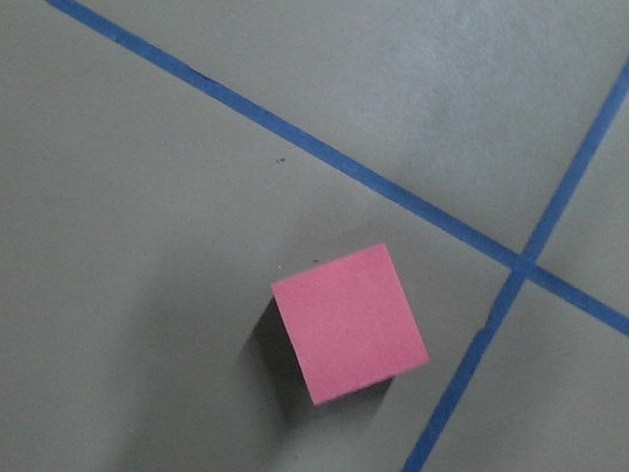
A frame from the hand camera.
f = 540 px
Prompt: Before I pick it up, is the red-pink block located at (346,314) wider than 3.3 cm?
Response: Yes.

